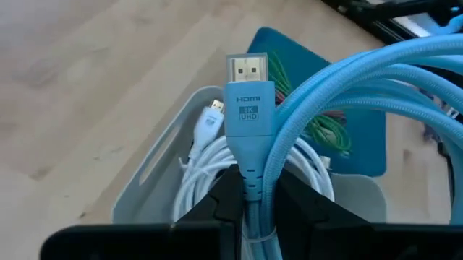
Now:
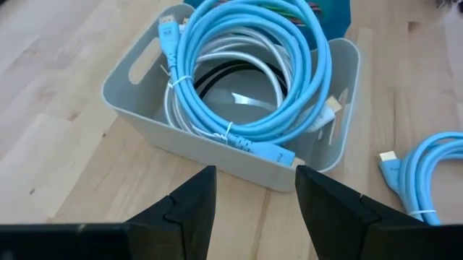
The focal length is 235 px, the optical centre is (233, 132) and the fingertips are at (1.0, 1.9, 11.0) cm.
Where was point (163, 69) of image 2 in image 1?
[180, 161]
